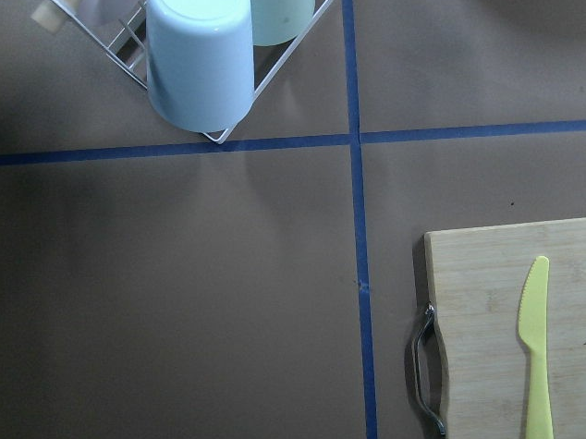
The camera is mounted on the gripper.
Depth of the spot at (30, 150) from the viewer?
A. 405 mm B. 711 mm
-> A
what is distance of the spot at (538, 39) to the camera
A. 247 mm B. 392 mm
-> B
Along the viewing direction, how far away is the spot at (100, 266)?
A. 182 mm B. 269 mm C. 123 mm D. 398 mm
-> D
Any idea how far the spot at (112, 76) is from the spot at (30, 150)?
A. 174 mm B. 104 mm
-> B
How far into the scene is the spot at (112, 76), counting from the camera?
A. 223 mm B. 741 mm C. 406 mm D. 1351 mm
-> C
